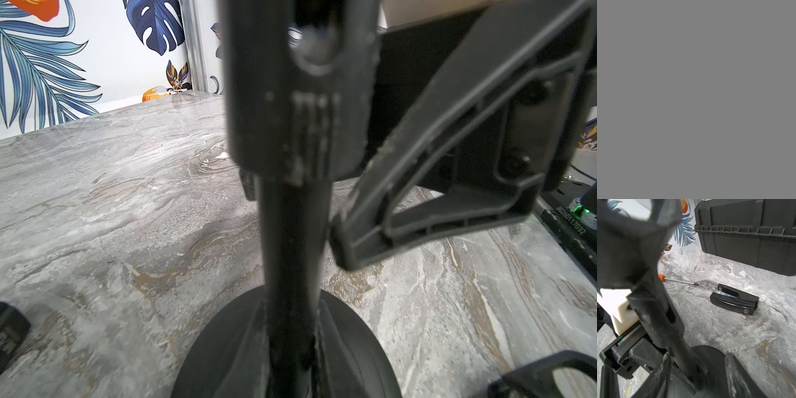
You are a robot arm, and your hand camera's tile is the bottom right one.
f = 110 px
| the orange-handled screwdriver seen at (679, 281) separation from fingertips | 330 millimeters |
